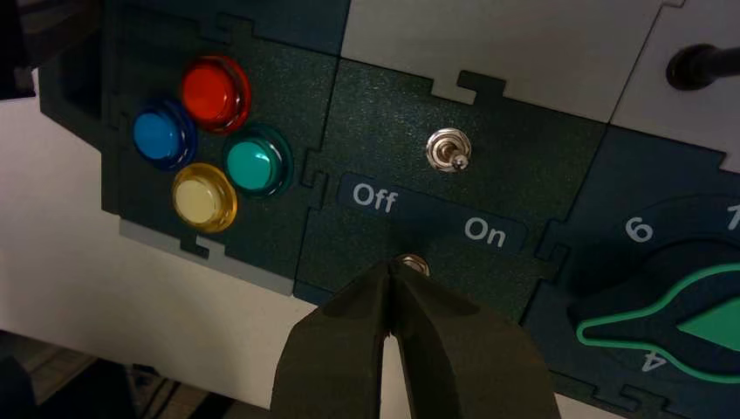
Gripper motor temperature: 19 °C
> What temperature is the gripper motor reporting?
The gripper motor is reporting 19 °C.
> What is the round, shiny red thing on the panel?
A push button
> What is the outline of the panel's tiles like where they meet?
The tiles have interlocking edges with tabs and notches, like jigsaw pieces.
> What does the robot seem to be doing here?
Operating a toggle switch
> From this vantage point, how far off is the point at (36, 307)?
35.7 cm.
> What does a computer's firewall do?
A firewall monitors network traffic and blocks connections that its rules don't allow.
